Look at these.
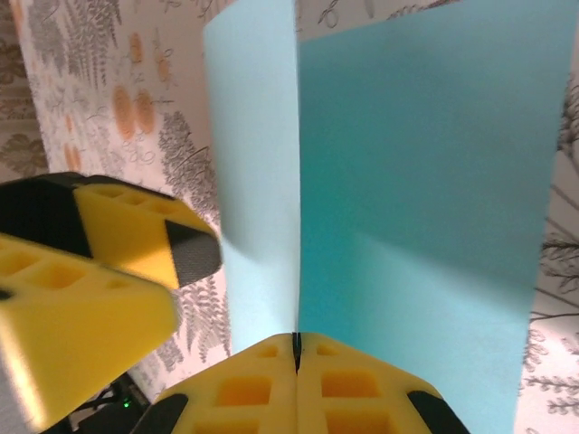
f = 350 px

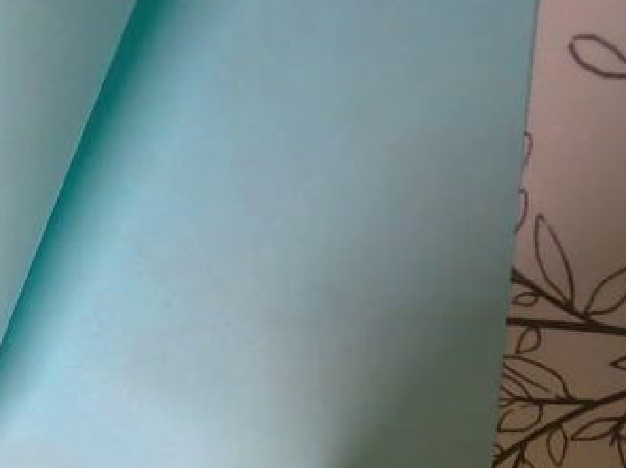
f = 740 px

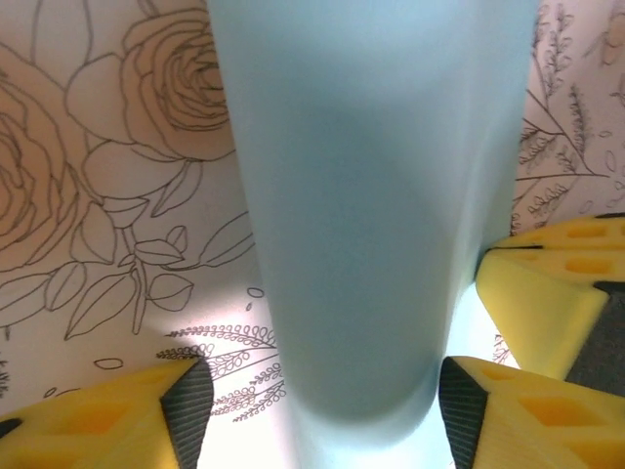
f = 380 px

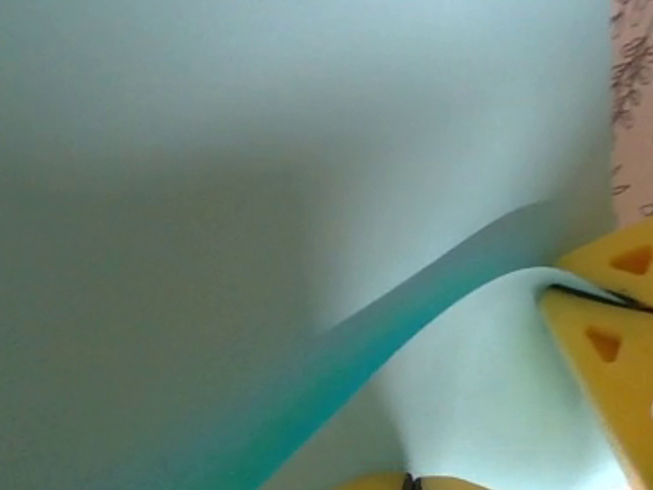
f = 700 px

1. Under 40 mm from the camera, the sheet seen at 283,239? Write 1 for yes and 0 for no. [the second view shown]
0
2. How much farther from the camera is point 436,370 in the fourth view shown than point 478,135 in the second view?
39 mm
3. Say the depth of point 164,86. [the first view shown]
210 mm
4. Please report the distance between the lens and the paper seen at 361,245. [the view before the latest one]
88 mm
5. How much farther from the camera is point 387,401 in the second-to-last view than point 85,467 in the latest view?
36 mm
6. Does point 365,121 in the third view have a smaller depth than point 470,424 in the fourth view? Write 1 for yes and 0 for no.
1
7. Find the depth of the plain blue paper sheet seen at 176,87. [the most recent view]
67 mm
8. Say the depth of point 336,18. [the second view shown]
66 mm
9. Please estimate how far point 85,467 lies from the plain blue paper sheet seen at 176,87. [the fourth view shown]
41 mm
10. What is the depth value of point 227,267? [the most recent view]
77 mm
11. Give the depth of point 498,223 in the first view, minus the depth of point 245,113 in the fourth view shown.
21 mm
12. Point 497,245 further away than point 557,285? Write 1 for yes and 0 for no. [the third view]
1
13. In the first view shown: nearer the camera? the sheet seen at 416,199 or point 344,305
The sheet seen at 416,199
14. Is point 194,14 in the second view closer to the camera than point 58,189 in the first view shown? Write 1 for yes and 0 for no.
1
